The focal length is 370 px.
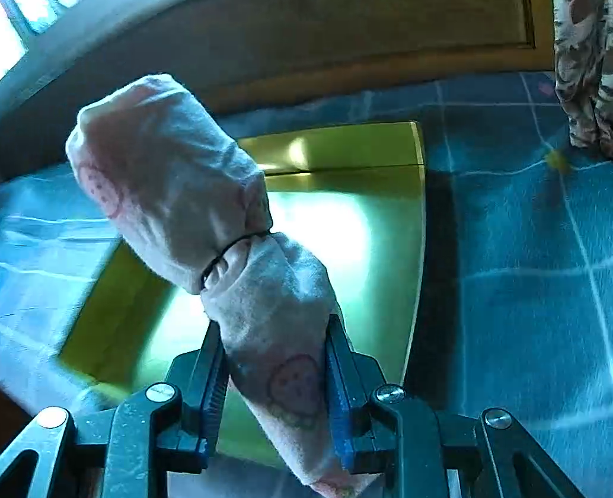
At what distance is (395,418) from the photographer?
75mm

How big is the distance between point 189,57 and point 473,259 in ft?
1.47

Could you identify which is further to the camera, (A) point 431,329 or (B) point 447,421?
(A) point 431,329

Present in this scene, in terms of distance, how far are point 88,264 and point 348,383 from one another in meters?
0.41

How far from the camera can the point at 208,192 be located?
10.4 cm

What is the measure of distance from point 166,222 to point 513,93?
0.39 m

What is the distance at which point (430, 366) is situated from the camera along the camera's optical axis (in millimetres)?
216

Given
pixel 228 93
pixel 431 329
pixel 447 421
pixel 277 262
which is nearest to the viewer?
pixel 447 421

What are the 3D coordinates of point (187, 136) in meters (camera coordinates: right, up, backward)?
(-0.037, 0.035, -0.105)

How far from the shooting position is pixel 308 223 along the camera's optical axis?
32.8cm

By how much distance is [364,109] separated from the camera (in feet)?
1.29

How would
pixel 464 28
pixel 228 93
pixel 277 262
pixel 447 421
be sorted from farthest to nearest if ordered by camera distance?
pixel 228 93
pixel 464 28
pixel 277 262
pixel 447 421

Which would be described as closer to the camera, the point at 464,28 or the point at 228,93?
the point at 464,28

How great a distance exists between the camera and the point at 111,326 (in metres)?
0.31

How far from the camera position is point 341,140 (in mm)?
341

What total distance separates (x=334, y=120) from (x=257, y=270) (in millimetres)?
334

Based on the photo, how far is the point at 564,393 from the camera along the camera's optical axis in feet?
0.56

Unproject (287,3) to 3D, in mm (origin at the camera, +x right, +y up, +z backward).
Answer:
(-16, 283, -354)

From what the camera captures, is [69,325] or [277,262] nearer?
[277,262]

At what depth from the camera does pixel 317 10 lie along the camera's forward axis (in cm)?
35.5

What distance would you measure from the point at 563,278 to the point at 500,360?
0.08m

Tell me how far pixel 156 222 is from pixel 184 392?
0.163 feet

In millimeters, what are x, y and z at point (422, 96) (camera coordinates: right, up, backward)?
(135, 169, -373)
